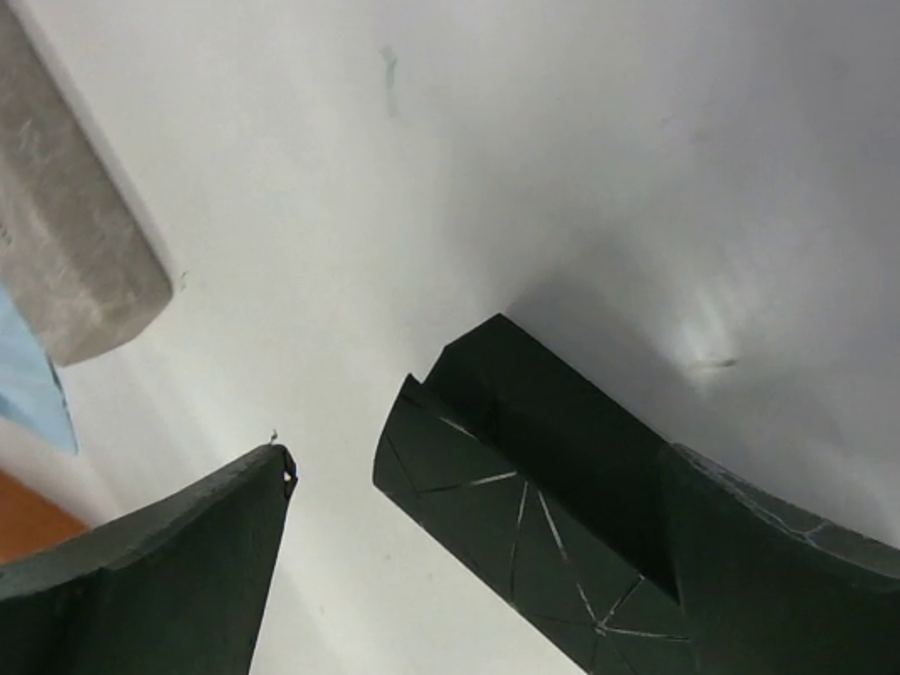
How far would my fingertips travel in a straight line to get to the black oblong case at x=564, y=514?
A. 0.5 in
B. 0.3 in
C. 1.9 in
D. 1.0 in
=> D
